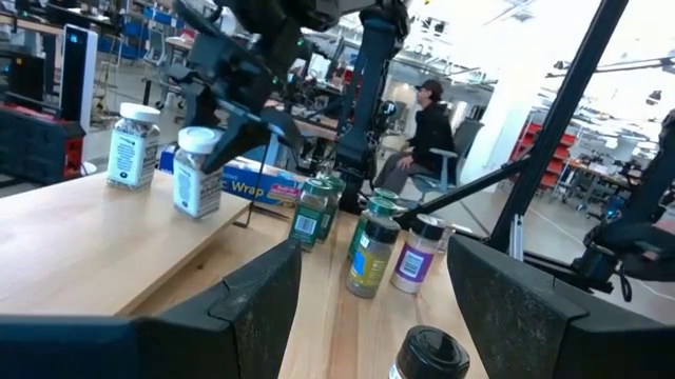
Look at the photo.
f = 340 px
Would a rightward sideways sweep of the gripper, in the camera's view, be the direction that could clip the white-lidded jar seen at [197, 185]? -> No
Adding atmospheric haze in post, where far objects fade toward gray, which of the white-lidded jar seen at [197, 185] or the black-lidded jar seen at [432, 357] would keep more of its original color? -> The black-lidded jar
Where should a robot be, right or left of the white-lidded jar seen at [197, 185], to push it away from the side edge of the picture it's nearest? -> Left
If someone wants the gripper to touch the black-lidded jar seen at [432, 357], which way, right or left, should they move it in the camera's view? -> Right
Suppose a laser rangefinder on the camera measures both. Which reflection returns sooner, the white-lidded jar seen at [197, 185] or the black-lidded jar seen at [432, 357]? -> The black-lidded jar
